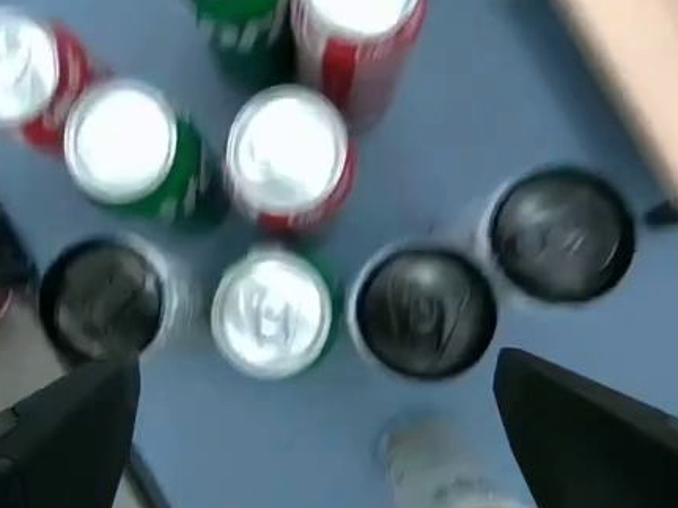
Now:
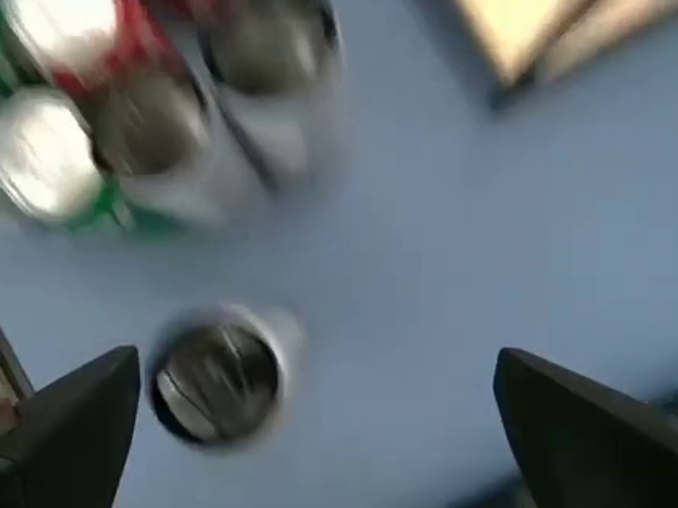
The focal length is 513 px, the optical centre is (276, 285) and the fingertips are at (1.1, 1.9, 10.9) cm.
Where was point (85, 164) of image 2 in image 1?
[312, 326]
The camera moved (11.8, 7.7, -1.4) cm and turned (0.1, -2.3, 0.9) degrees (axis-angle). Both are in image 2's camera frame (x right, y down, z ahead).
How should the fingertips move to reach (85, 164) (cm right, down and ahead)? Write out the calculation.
Same point in image 1: (312, 326)
Lens distortion: small
Without the rotation = (312, 326) rotated by (-0.1, 2.3, -0.9) degrees = (333, 326)
Parallax in x = 333 - 85 = 248 px
Pixels from centre = 333 - 276 = 57 px
Depth = (focal length * move right - pixels from centre * move ahead) / parallax = (513 * 11.8 - 57 * (-1.4)) / 248 = (6053.4 - (-79.8)) / 248 = 6133.2 / 248 = 24.7 cm
Right of the camera = (x - centre x) * depth / focal length = (85 - 276) * 24.7 / 513 = -9.2 cm
Down from the camera = (y - centre y) * depth / focal length = (164 - 285) * 24.7 / 513 = -5.8 cm
Offset = (right, down, depth) - fingertips = (-9.2, -5.8, 24.7) - (1.1, 1.9, 10.9) = (-10.3, -7.7, 13.8) cm
Between the fingers? no
